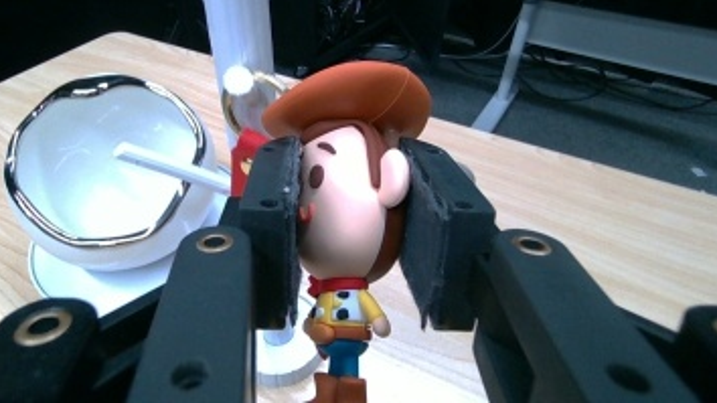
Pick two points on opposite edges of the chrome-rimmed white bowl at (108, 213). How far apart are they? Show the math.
Real span ≈ 12.4 cm
Edge pixels: (40, 244), (182, 102)
Apparent span = √((182 - 40)² + (244 - 102)²) = 201 px
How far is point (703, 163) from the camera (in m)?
1.389
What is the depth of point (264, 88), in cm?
14.3
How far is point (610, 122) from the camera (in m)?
1.573
